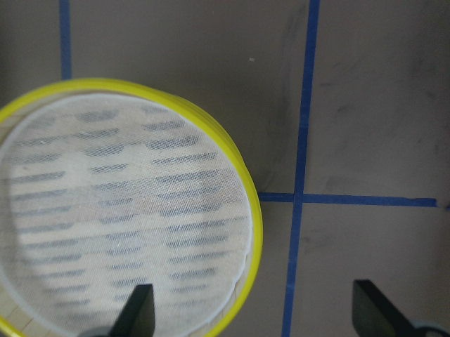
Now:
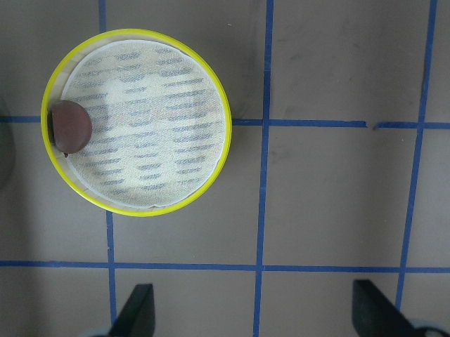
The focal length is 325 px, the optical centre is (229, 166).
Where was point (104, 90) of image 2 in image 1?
[59, 167]
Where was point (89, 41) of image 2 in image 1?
[29, 97]
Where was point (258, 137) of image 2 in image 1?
[287, 218]
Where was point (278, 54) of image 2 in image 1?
[320, 104]
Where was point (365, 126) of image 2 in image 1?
[434, 205]
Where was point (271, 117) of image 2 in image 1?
[305, 191]
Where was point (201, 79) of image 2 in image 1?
[213, 155]
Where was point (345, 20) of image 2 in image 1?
[417, 60]
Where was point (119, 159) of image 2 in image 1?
[83, 271]
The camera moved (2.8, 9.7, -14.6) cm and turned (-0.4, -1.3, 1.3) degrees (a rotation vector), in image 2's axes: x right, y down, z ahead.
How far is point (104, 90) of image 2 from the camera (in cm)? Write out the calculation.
Same point in image 1: (59, 167)
Lens distortion: small
With the camera's turn undone = (59, 167) rotated by (0.4, 1.3, -1.3) degrees = (68, 168)
Parallax in y = 168 − 90 = 78 px
Pixels from centre = 168 − 166 = 2 px
Depth = (focal length × move down − pixels from centre × move ahead) / parallax = (325 × 9.7 − 2 × (-14.6)) / 78 = (3152.5 − (-29.2)) / 78 = 3181.7 / 78 = 40.8 cm
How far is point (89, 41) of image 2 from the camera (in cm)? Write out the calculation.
Same point in image 1: (29, 97)
Lens distortion: small
With the camera's turn undone = (29, 97) rotated by (0.4, 1.3, -1.3) degrees = (37, 100)
Parallax in y = 100 − 41 = 59 px
Pixels from centre = 100 − 166 = -66 px
Depth = (focal length × move down − pixels from centre × move ahead) / parallax = (325 × 9.7 − (-66) × (-14.6)) / 59 = (3152.5 − 963.6) / 59 = 2188.9 / 59 = 37.1 cm
